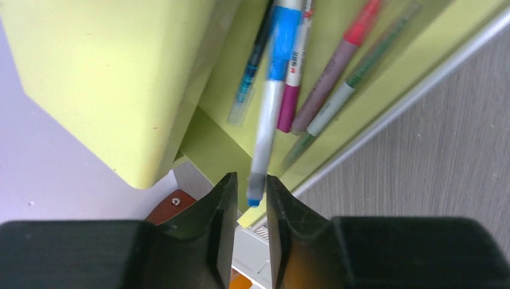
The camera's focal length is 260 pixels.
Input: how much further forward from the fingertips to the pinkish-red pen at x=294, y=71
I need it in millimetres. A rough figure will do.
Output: 74
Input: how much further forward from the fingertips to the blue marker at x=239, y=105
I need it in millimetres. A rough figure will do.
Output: 95
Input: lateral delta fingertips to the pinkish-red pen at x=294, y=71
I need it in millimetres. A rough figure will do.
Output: right 31
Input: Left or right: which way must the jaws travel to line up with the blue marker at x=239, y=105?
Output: left
